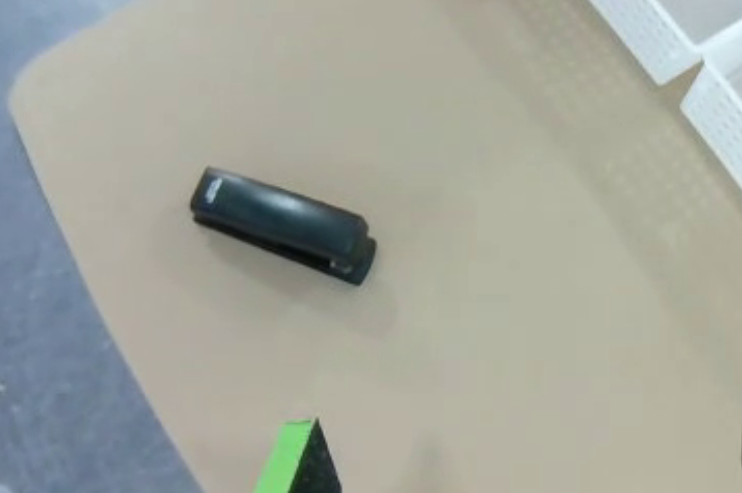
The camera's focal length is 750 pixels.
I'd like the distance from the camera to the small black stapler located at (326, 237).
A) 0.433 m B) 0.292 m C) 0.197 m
A

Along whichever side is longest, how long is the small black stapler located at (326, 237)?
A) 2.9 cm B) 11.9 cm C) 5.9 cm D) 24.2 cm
B

